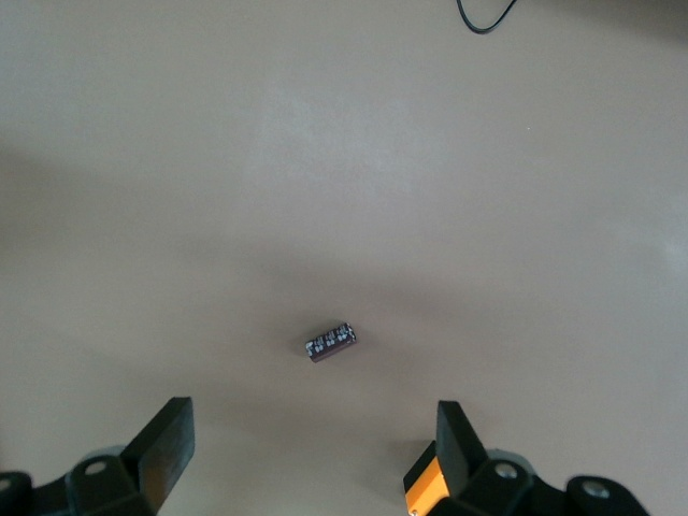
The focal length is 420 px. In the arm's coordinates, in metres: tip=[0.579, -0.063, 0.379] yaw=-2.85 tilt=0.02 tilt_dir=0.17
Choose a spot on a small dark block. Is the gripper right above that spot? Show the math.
Small dark block: at (330, 343)
Where the gripper would land: (341, 272)
Gap right in the image ≈ -0.014 m
Gap up in the image ≈ -0.090 m
Image right, in the arm's axes = (cos(yaw), sin(yaw)) = (cos(-2.85), sin(-2.85)) = (-0.958, -0.287)
Image up, in the arm's axes = (-sin(yaw), cos(yaw)) = (0.287, -0.958)
Move = gap right · image right + gap up · image up = -0.014 · (-0.958, -0.287) + (-0.090) · (0.287, -0.958) = (-0.012, 0.090) m
Goal = tip + move = (0.579, -0.063) + (-0.012, 0.090) = (0.567, 0.027) m
Distance to move = √((-0.012)² + 0.090²) = 0.091 m
Lined up (within 0.02 m)? 0.091 ≥ 0.02, so no
